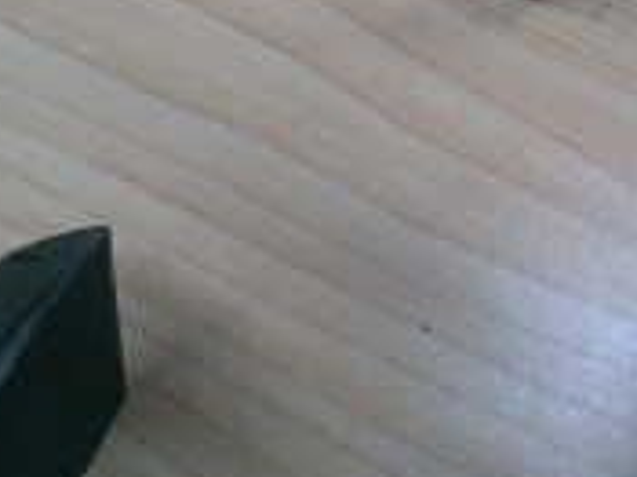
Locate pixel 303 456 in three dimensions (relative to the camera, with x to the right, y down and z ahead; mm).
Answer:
(-1, 23, 83)

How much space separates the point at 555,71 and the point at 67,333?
72 mm

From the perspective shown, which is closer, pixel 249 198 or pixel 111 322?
pixel 111 322

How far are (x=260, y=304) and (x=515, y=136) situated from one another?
0.126ft

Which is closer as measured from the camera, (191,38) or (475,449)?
(475,449)

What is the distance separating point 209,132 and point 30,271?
41mm

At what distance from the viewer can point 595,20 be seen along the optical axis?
0.107 m

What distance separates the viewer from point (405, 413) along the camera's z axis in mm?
84

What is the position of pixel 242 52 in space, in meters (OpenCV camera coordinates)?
(-0.010, -0.025, 0.106)

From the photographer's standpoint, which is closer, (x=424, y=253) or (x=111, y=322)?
(x=111, y=322)

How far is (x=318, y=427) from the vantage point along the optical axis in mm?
84

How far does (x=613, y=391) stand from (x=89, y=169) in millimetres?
67

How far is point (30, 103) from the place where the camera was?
0.103 metres

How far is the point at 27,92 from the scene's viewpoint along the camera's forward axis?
4.10 inches

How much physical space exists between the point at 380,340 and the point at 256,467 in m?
0.019

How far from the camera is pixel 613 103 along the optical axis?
0.101 metres

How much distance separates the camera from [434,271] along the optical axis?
3.60 inches

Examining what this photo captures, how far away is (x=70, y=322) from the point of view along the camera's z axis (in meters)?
0.064

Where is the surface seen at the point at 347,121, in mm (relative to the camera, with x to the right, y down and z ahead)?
(4, -15, 101)

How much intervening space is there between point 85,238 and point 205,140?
1.31 inches

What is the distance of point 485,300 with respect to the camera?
90 mm
